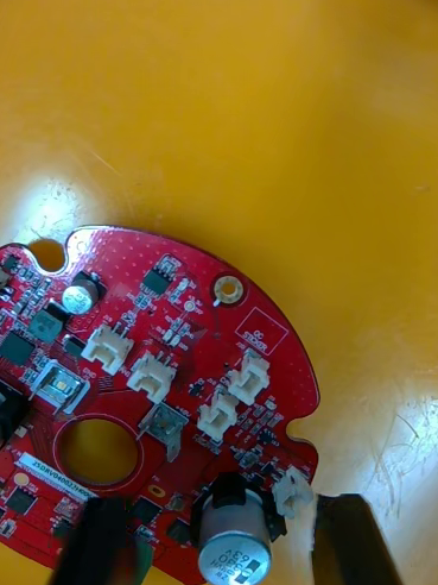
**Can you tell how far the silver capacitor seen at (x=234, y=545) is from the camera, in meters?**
It's about 0.096 meters away.

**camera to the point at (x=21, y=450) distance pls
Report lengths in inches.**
It's roughly 4.3 inches from the lens.

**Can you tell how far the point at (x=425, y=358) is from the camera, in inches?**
4.8 inches.

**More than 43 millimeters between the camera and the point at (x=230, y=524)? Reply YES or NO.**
YES

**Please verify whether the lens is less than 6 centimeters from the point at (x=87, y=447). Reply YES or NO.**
NO

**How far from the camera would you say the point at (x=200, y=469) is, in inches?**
4.3 inches, roughly.

